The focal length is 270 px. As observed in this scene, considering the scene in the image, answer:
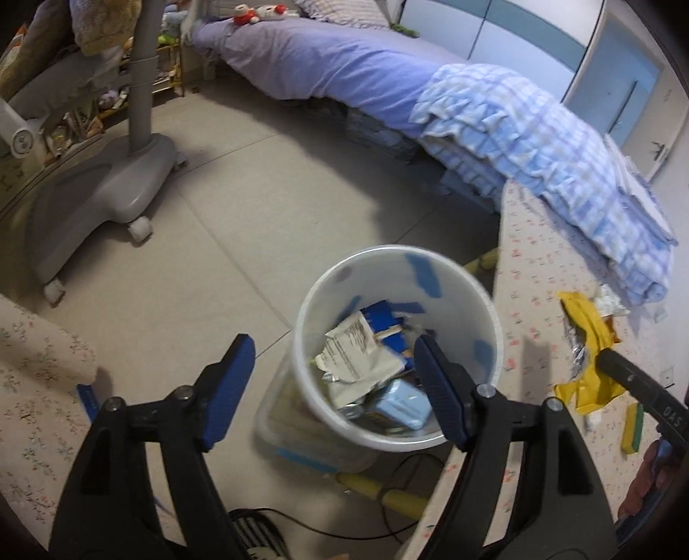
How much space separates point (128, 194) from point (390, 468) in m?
0.846

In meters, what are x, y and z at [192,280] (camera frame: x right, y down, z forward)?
(-0.312, 0.021, 0.524)

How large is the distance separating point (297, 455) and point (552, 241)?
20.01 inches

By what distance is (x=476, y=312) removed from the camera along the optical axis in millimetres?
228

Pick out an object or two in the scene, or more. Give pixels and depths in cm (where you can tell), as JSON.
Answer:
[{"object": "white trash bin", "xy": [327, 297], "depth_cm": 25.4}, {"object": "white printed wrapper", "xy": [358, 358], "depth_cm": 26.2}, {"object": "cherry-print table", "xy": [547, 276], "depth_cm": 28.2}, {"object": "yellow-green sponge", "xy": [633, 427]}]

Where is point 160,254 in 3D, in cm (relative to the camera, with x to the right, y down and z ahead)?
(-41.6, -3.9, 53.9)

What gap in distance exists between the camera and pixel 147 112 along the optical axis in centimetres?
48.7

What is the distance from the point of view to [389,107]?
1.833 feet

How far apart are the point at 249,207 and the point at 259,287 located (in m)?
0.239

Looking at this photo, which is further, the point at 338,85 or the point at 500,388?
the point at 338,85

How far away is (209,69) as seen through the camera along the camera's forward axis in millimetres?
1103

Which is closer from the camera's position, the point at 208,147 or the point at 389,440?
the point at 389,440

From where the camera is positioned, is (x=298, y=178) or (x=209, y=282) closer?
(x=209, y=282)

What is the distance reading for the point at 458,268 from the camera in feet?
0.794

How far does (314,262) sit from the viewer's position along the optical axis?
0.603 meters

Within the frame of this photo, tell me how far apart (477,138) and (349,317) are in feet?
1.342

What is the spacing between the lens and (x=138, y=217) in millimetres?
522

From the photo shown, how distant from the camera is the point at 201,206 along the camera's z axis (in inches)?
25.00
